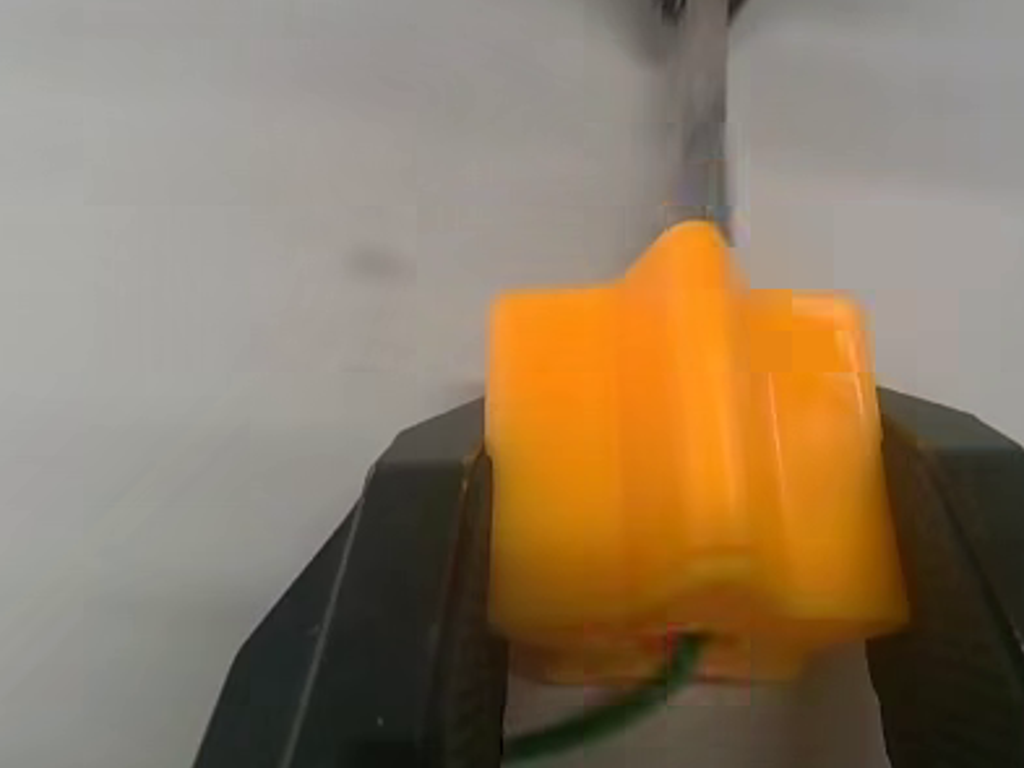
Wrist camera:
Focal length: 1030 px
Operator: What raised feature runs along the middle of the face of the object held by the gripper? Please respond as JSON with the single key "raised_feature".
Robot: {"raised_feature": "ridge"}
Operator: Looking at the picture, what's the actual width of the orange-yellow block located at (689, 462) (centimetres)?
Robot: 3.1
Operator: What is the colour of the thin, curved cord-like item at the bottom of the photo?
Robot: The thin, curved cord-like item is green.
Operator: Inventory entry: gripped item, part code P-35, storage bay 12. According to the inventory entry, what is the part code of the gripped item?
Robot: Part code P-35
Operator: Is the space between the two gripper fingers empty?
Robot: No, an object is held between the gripper fingers.
